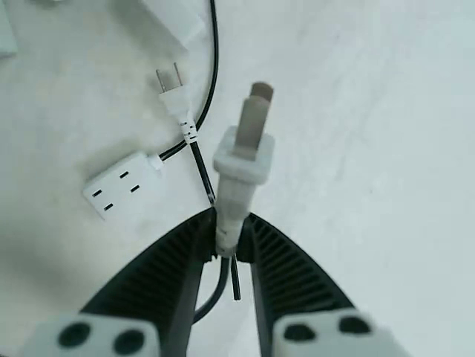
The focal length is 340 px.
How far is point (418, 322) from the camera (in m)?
0.297
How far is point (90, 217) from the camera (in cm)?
24.9
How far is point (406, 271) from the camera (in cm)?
28.4
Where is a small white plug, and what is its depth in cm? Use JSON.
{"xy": [175, 98], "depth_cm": 23.4}
